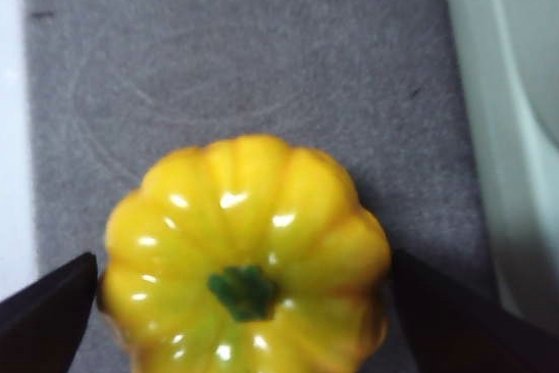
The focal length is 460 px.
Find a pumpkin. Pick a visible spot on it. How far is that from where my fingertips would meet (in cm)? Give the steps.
Where the fingertips would meet: pixel (247, 266), depth: about 12.3 cm
Pumpkin: pixel (256, 208), depth: about 11.0 cm
Forward = object depth - fingertip depth = 11.0 - 12.3 = -1.3 cm
Right of the fingertips: about 0.2 cm
Down from the fingertips: about -1.7 cm
Straight-line distance = sqrt(forward^2 + right^2 + down^2) = sqrt((-1.3)^2 + 0.2^2 + (-1.7)^2) = 2.1 cm
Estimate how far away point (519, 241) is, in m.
0.12
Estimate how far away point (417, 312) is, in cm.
10.5
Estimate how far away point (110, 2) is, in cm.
17.9
